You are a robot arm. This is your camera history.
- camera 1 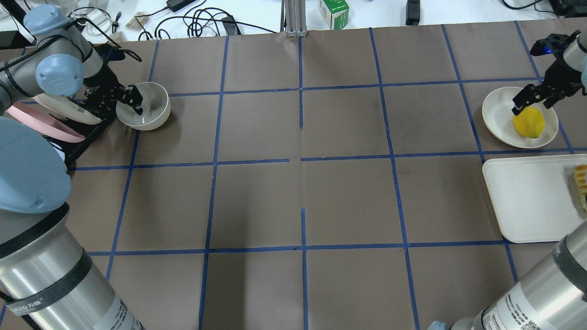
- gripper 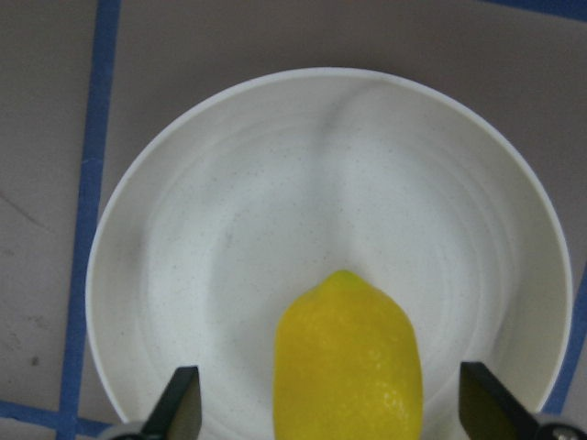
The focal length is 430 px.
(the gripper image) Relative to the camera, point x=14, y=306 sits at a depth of 0.208 metres.
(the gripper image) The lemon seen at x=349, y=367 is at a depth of 0.142 metres.
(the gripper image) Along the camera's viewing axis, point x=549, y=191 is 0.188 metres out.
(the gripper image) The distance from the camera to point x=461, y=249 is 0.190 metres.
